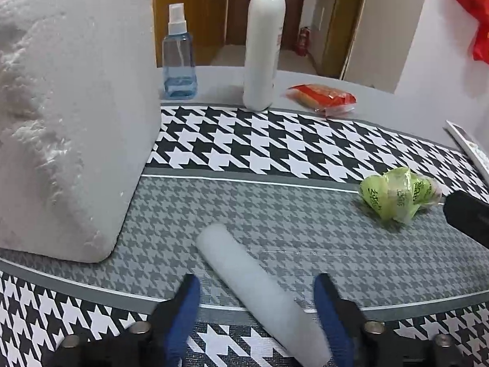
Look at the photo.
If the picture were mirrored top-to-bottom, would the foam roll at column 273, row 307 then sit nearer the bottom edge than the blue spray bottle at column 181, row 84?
no
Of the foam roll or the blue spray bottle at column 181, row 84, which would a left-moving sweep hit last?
the blue spray bottle
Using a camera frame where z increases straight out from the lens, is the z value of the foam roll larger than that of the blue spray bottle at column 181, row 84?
no
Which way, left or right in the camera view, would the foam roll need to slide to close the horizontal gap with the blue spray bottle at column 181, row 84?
left
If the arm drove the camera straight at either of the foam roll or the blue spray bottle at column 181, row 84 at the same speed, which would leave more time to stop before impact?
the blue spray bottle
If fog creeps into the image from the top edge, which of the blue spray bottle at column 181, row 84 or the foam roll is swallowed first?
the blue spray bottle
